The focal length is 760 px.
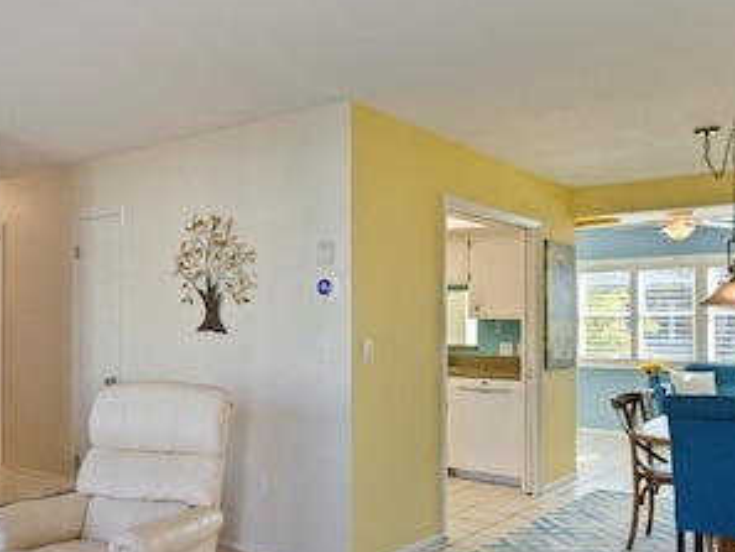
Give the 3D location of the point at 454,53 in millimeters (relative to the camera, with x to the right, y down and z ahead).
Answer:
(343, -965, 3533)

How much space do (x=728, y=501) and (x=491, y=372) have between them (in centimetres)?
297

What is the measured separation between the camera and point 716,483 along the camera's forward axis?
389 cm

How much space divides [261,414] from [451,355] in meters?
3.22

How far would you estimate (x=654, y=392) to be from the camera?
7.86 m

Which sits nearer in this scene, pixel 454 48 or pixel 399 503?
pixel 454 48

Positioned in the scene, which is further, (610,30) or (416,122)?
(416,122)

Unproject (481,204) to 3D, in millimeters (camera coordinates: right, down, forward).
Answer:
(734, -482, 5563)

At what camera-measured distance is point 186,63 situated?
344cm

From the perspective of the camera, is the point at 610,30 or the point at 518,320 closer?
the point at 610,30

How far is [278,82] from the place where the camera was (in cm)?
380

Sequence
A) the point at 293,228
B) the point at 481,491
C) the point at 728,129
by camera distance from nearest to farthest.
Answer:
the point at 293,228
the point at 728,129
the point at 481,491

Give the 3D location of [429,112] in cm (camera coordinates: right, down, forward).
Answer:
(31, -91, 450)

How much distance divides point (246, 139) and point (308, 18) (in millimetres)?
1584

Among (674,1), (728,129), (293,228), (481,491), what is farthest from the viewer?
(481,491)

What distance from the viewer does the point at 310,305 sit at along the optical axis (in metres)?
4.25

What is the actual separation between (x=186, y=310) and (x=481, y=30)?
2.44m

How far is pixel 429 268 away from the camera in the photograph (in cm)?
488

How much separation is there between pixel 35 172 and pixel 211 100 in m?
2.34

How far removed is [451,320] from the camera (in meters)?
7.77

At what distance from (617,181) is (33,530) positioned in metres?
5.62

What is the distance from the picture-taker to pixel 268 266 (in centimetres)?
441

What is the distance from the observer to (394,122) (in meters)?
4.58
